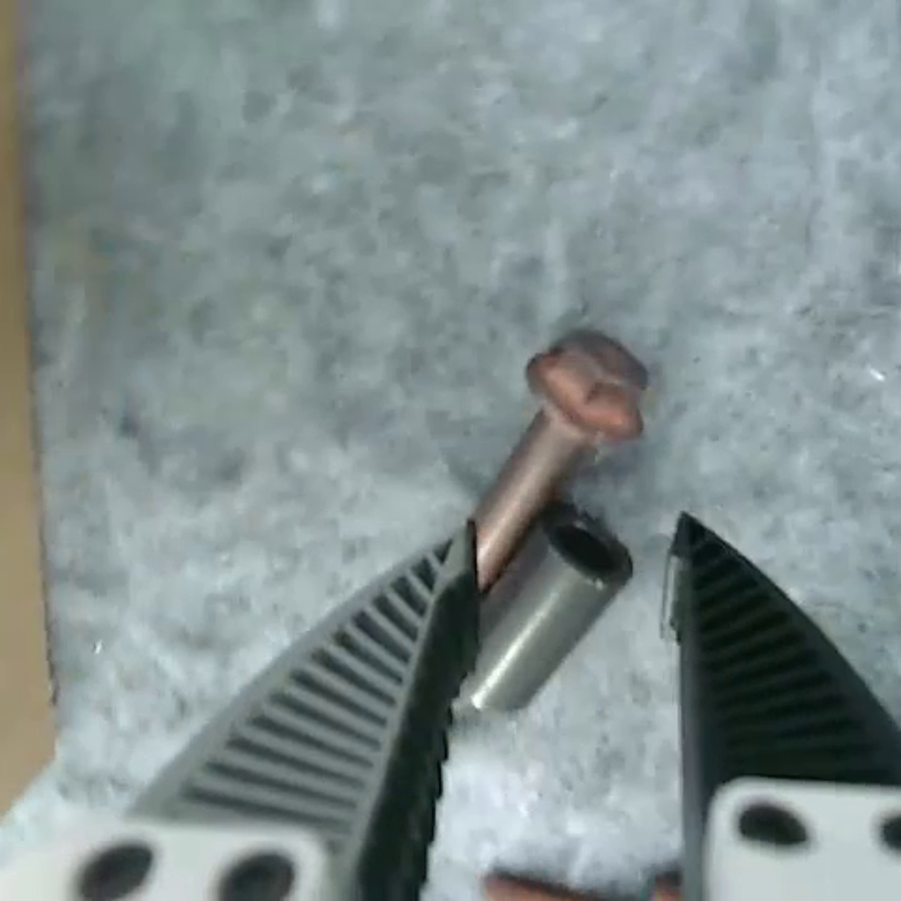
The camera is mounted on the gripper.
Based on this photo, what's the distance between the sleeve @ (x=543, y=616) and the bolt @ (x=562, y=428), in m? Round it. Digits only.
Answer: 0.03
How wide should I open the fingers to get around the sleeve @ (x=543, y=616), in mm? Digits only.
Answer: 16
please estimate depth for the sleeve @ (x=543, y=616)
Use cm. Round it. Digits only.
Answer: 13
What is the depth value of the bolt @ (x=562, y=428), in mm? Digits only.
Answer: 129
